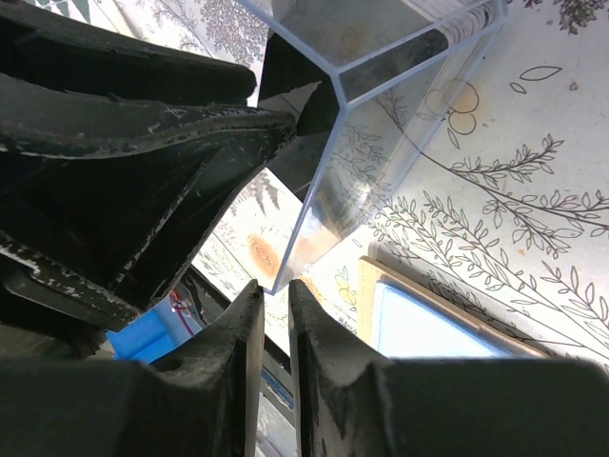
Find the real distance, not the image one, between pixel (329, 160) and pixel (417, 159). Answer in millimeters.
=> 73 millimetres
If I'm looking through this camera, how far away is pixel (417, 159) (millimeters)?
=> 148 millimetres
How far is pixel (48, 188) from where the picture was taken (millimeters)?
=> 84 millimetres
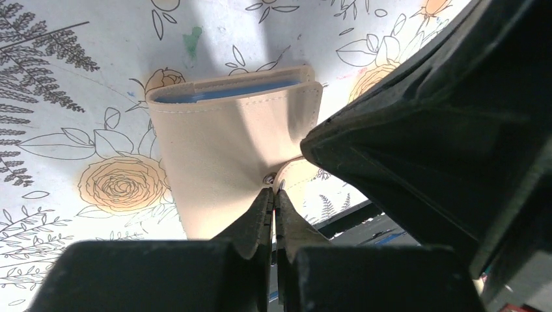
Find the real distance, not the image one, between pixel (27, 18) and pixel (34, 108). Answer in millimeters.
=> 32 millimetres
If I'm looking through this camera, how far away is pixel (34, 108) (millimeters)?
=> 103 millimetres
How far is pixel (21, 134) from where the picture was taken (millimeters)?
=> 107 millimetres
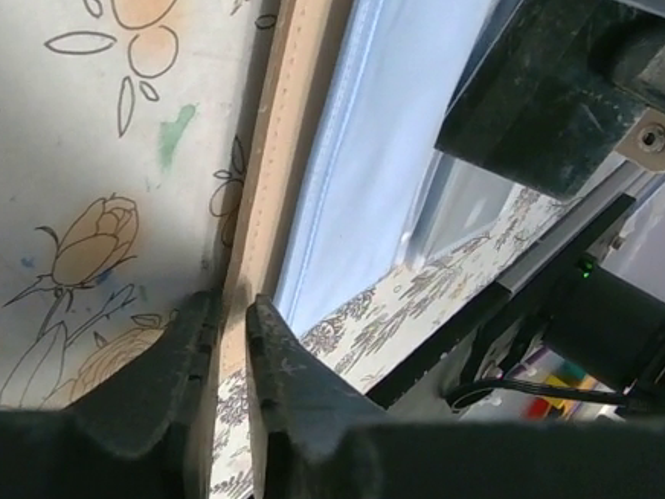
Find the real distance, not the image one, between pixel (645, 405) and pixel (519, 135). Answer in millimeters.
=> 278 millimetres
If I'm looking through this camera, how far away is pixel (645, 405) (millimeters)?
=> 407 millimetres
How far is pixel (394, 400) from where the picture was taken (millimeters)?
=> 324 millimetres
